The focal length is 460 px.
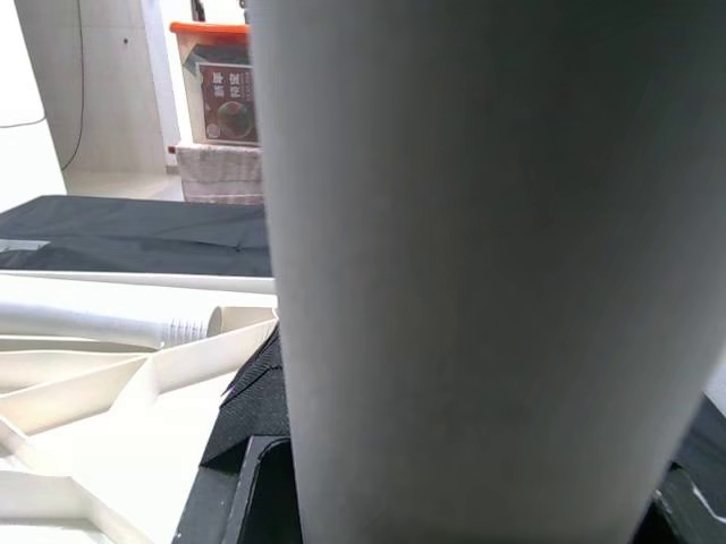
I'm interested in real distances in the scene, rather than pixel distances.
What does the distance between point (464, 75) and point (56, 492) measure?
0.275 m

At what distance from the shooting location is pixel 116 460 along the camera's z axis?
0.254m

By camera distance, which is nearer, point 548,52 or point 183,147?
point 548,52

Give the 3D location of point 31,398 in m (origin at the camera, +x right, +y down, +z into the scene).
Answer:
(-0.195, 0.078, 0.270)

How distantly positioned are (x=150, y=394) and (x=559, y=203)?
1.030 ft

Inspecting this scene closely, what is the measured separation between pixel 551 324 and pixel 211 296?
35.8cm

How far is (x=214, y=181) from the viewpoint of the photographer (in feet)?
3.913

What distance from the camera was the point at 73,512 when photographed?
0.224 meters

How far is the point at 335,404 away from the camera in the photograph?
2.12 inches

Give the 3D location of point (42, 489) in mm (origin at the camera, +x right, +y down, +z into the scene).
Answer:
(-155, 109, 223)

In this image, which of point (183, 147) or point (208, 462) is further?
point (183, 147)

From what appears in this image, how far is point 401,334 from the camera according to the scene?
4.6 cm

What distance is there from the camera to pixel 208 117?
1.159 metres

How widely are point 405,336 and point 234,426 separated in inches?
1.33

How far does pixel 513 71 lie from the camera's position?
3.5 cm

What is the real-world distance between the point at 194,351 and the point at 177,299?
0.052 metres

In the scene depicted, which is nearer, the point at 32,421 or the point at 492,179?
the point at 492,179

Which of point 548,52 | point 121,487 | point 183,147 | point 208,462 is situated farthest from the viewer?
point 183,147

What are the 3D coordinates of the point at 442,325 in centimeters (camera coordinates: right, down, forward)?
(0.8, 0.6, 4.5)

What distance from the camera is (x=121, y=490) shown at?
9.35 inches

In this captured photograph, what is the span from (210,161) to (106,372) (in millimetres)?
969

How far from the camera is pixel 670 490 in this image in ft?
0.204

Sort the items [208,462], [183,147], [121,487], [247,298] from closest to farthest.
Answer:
[208,462]
[121,487]
[247,298]
[183,147]
